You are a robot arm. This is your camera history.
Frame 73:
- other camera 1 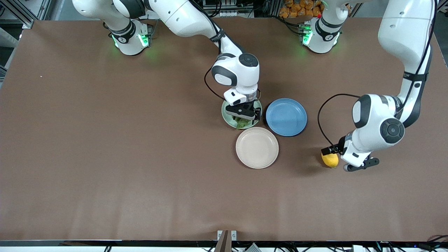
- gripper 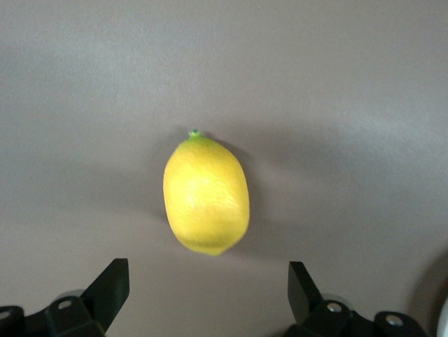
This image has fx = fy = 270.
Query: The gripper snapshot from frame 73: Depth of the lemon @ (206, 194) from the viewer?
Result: 17.6 cm.
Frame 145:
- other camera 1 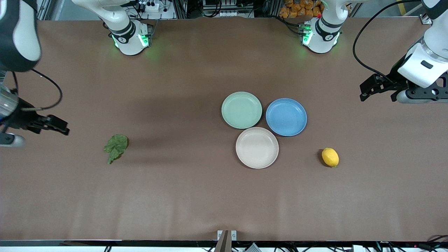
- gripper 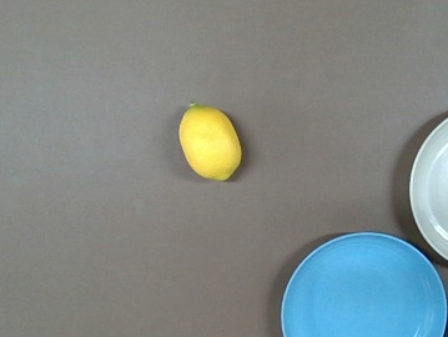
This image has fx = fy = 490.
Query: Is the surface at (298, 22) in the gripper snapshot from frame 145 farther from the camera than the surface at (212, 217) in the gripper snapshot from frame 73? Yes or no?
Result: Yes.
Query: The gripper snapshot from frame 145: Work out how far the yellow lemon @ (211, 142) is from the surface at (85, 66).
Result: 18.8 cm.
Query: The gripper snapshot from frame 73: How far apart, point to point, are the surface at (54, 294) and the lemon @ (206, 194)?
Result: 20.6 cm.
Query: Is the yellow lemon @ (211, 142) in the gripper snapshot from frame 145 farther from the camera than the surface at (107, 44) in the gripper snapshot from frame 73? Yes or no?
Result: Yes.
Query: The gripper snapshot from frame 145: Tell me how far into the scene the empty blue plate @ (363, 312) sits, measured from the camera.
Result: 57.4 cm.
